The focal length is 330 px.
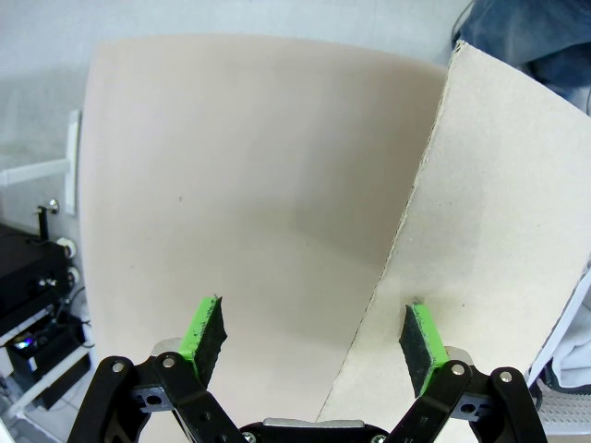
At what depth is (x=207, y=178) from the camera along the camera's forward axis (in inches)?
10.76

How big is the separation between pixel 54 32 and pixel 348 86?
5.652 ft

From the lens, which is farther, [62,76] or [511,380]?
[62,76]

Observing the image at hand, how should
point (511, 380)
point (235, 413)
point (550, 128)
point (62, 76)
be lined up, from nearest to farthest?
point (511, 380) → point (550, 128) → point (235, 413) → point (62, 76)

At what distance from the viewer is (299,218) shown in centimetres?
26.9

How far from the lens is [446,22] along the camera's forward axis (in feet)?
2.837

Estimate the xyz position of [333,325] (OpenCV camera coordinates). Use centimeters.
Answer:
(3.4, 8.8, 28.8)

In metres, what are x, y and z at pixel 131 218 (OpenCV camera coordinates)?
(-0.158, -0.008, 0.298)

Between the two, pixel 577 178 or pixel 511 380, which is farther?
pixel 577 178

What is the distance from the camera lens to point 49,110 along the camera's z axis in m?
1.225

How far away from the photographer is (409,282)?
5.26 inches

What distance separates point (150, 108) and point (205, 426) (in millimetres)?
271

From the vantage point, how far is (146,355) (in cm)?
34.1

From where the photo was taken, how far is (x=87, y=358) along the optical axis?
4.880ft

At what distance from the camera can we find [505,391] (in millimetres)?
77

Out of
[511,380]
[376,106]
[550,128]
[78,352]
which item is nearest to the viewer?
[511,380]

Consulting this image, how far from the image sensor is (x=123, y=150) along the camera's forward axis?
0.282m

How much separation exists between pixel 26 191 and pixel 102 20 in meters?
0.952

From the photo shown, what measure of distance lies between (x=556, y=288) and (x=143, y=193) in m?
0.321

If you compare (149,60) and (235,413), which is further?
(235,413)

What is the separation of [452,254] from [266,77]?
0.632ft

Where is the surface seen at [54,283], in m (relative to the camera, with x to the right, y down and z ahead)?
(-1.096, 0.262, 1.234)

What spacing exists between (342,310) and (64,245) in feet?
5.069
